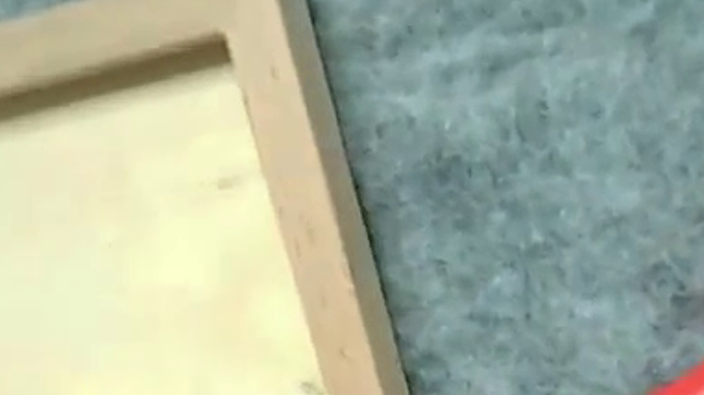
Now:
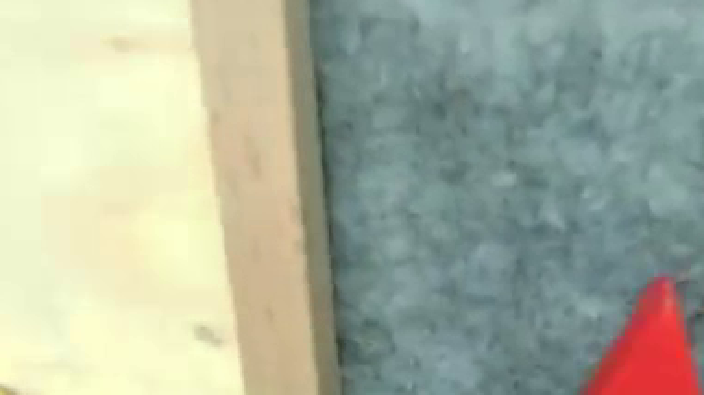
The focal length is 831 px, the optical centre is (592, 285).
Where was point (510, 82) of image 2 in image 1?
[487, 142]
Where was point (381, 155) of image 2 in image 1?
[410, 221]
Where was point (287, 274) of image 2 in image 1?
[351, 319]
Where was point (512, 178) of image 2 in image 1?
[505, 214]
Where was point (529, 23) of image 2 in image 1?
[490, 96]
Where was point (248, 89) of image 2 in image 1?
[302, 185]
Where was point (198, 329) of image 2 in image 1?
[302, 385]
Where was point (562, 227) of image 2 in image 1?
[551, 245]
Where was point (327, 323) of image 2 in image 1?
[392, 359]
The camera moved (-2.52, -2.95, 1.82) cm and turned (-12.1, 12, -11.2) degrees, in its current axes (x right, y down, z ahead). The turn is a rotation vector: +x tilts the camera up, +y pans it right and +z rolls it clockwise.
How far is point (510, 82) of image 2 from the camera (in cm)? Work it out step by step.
Same point in image 1: (487, 142)
Lens distortion: small
Without the rotation = (487, 142) rotated by (12.1, -12, 11.2) degrees = (342, -99)
Parallax in y = -99 - 82 = -181 px
Pixels from centre = -99 - 285 = -384 px
Depth = (focal length * move down - pixels from centre * move ahead) / parallax = (831 * (-2.95) - (-384) * 1.82) / (-181) = (-2451.45 - (-698.88)) / (-181) = -1752.57 / (-181) = 9.7 cm
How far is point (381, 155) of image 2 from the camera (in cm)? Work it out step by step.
Same point in image 1: (410, 221)
Lens distortion: small
Without the rotation = (410, 221) rotated by (12.1, -12, 11.2) degrees = (240, -30)
Parallax in y = -30 - 155 = -185 px
Pixels from centre = -30 - 285 = -315 px
Depth = (focal length * move down - pixels from centre * move ahead) / parallax = (831 * (-2.95) - (-315) * 1.82) / (-185) = (-2451.45 - (-573.3)) / (-185) = -1878.15 / (-185) = 10.2 cm
